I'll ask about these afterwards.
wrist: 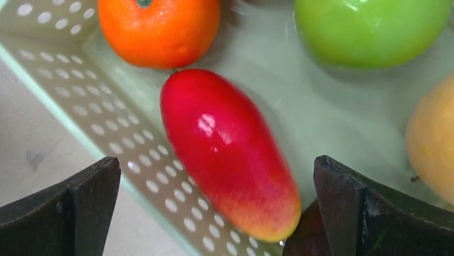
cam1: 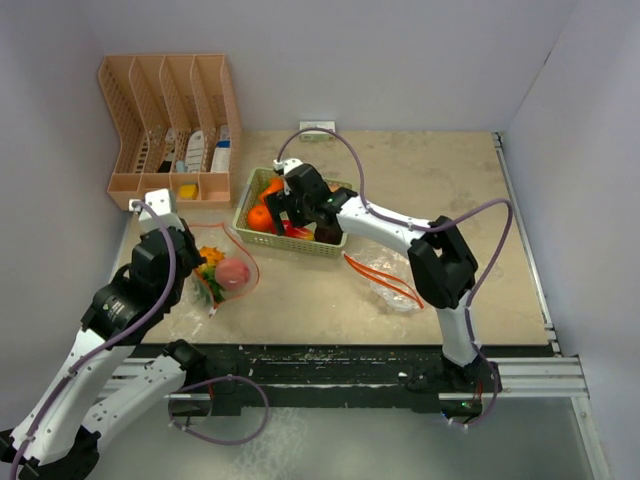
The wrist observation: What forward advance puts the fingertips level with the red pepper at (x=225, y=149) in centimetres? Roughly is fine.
Around 2 centimeters
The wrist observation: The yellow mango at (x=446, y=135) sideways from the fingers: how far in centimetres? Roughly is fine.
Right 11 centimeters
